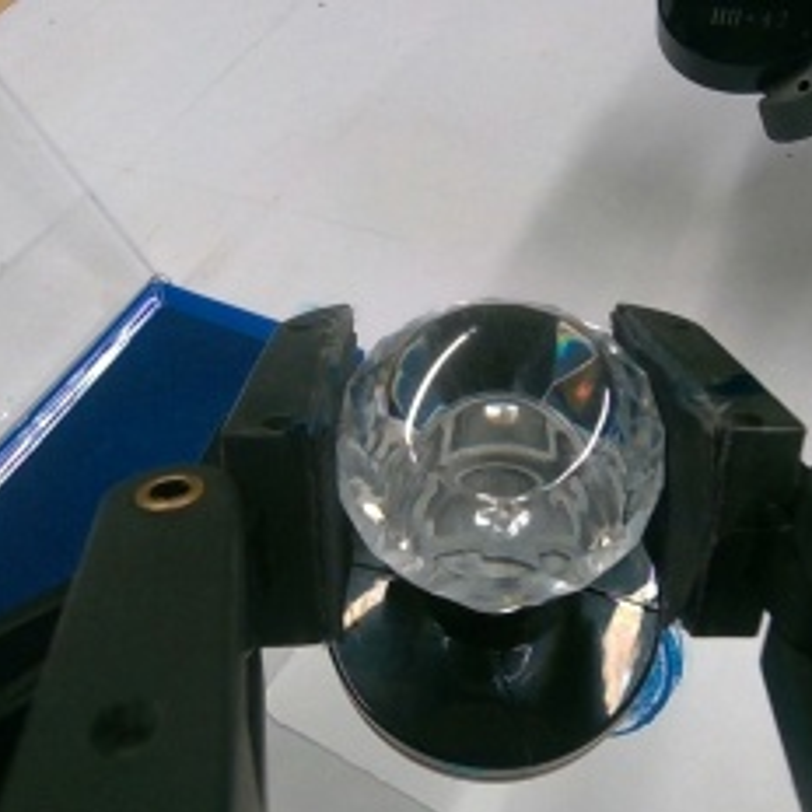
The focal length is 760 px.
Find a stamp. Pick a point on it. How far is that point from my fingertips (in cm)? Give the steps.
Where the fingertips would meet: pixel (479, 388), depth ~ 10.8 cm
Stamp: pixel (498, 456), depth ~ 8.8 cm
Ahead = object depth - fingertip depth = 8.8 - 10.8 = -2.0 cm
Right of the fingertips ~ 0.1 cm
Down from the fingertips ~ 0.9 cm
Distance = sqrt(ahead**2 + right**2 + down**2) = sqrt((-2.0)**2 + 0.1**2 + 0.9**2) = 2.2 cm
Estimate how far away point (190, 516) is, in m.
0.073
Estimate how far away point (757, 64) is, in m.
0.206
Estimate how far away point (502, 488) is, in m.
0.086
